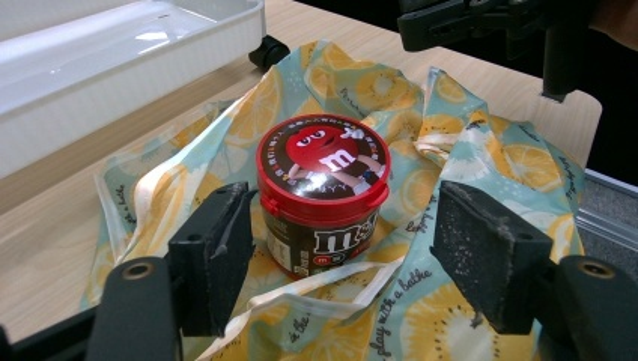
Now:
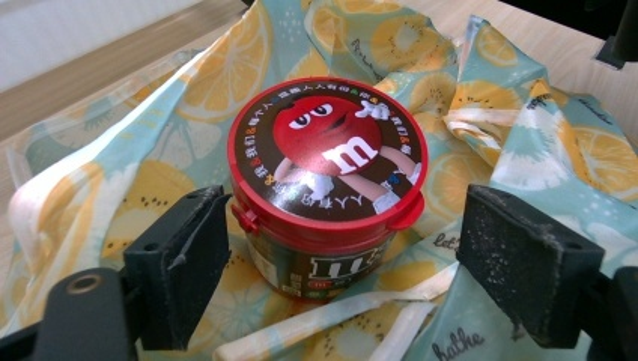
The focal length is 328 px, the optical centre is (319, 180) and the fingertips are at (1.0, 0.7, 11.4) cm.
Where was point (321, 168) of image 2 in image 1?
[318, 169]
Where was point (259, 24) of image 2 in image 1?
[274, 81]
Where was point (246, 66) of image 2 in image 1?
[265, 109]
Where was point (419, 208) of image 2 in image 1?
[385, 194]
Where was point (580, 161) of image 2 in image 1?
[503, 164]
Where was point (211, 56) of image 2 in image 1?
[246, 101]
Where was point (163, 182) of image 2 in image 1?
[209, 187]
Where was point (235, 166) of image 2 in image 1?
[262, 170]
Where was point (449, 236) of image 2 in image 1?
[416, 223]
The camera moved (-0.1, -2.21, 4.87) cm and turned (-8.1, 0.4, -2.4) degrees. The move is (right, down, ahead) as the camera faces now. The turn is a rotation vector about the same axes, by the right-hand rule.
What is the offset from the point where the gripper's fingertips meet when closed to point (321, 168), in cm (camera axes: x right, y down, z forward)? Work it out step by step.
In image 1: (318, 169)
Lens distortion: small
With the camera's turn undone = (318, 169) rotated by (8.1, -0.4, 2.4) degrees = (317, 122)
Disparity in y = 122 - 168 = -46 px
Pixels from centre = 122 - 180 = -58 px
Depth = (focal length · move down - pixels from centre · move ahead) / disparity = (328 · (-2.21) - (-58) · 4.87) / (-46) = (-724.88 - (-282.46)) / (-46) = -442.42 / (-46) = 9.6 cm
Right of the camera = (x - centre x) · depth / focal length = (321 - 319) · 9.6 / 328 = 0.1 cm
Down from the camera = (y - centre y) · depth / focal length = (168 - 180) · 9.6 / 328 = -0.4 cm
From the fingertips = (right, down, depth) - fingertips = (0.1, -0.4, 9.6) - (1.0, 0.7, 11.4) = (-0.9, -1.1, -1.8) cm
Would the fingertips close on that exact spot? maybe
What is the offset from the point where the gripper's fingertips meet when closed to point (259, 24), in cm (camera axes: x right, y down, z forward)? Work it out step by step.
In image 1: (274, 81)
Lens distortion: small
With the camera's turn undone = (274, 81) rotated by (8.1, -0.4, 2.4) degrees = (275, 26)
Disparity in x = 275 - 259 = 16 px
Pixels from centre = 275 - 319 = -44 px
Depth = (focal length · move right - pixels from centre · move ahead) / disparity = (328 · (-0.1) - (-44) · 4.87) / 16 = (-32.8 - (-214.28)) / 16 = 181.48 / 16 = 11.3 cm
Right of the camera = (x - centre x) · depth / focal length = (259 - 319) · 11.3 / 328 = -2.1 cm
Down from the camera = (y - centre y) · depth / focal length = (24 - 180) · 11.3 / 328 = -5.4 cm
From the fingertips = (right, down, depth) - fingertips = (-2.1, -5.4, 11.3) - (1.0, 0.7, 11.4) = (-3.1, -6.1, -0.1) cm
Would the fingertips close on that exact spot? no
